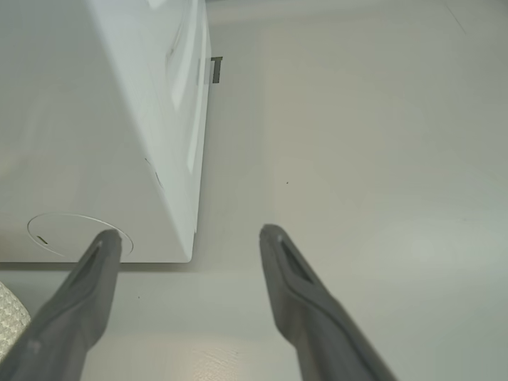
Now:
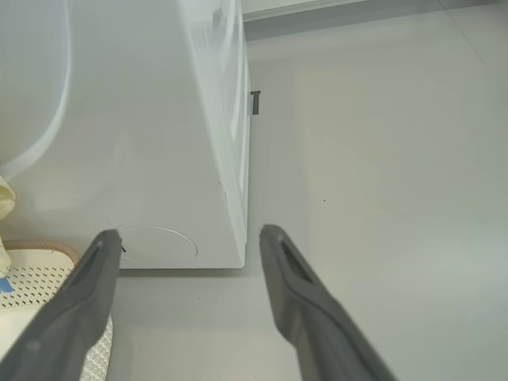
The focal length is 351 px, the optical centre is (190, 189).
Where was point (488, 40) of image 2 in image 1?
[470, 9]
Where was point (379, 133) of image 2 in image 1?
[351, 107]
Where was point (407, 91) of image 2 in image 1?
[382, 61]
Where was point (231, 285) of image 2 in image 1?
[178, 281]
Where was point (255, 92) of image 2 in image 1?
[216, 58]
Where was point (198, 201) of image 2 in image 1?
[122, 184]
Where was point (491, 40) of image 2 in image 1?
[473, 9]
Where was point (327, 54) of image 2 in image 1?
[297, 18]
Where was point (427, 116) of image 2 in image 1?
[403, 89]
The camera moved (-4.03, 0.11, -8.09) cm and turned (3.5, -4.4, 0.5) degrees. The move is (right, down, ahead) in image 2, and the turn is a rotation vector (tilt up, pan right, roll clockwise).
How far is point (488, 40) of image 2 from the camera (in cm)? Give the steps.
In image 1: (470, 9)
Lens distortion: too large to triangulate
Depth ≈ 68.3 cm
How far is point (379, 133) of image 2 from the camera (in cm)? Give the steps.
In image 1: (351, 107)
Lens distortion: small
Without the rotation = (351, 107) rotated by (-3.5, 4.4, -0.5) degrees = (382, 125)
Disparity in y = 125 - 133 = -8 px, too small to triangulate
Depth ≈ 60.1 cm
